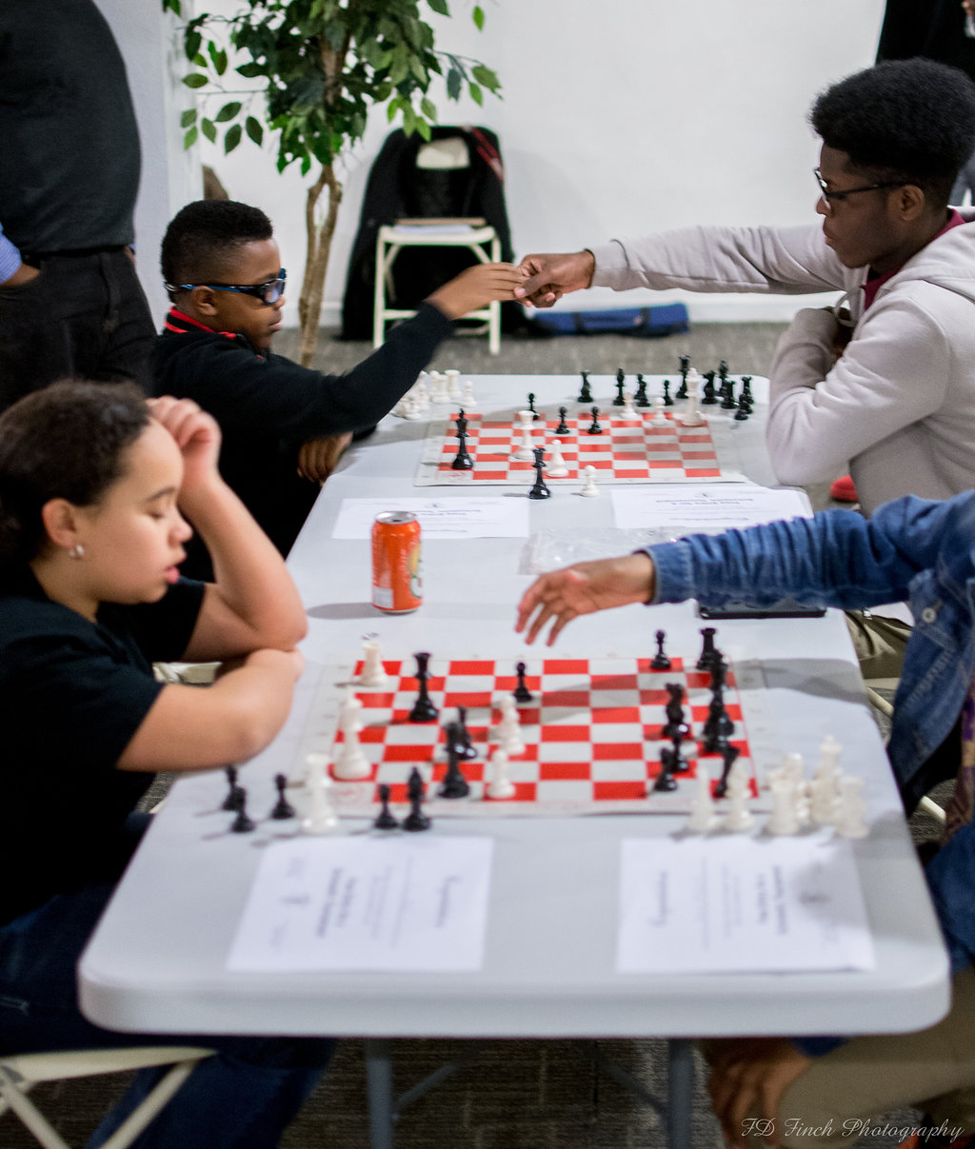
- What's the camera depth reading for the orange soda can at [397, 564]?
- 2.34 m.
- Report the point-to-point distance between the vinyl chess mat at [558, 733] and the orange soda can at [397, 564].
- 0.35 m.
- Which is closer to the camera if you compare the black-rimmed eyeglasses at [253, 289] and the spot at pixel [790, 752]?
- The spot at pixel [790, 752].
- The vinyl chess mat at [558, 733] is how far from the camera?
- 2.11 m.
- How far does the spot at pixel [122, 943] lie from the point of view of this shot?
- 1.85 m.
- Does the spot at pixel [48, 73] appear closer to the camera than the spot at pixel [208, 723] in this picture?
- No.
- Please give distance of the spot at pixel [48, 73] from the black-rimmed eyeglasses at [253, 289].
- 0.88 m.
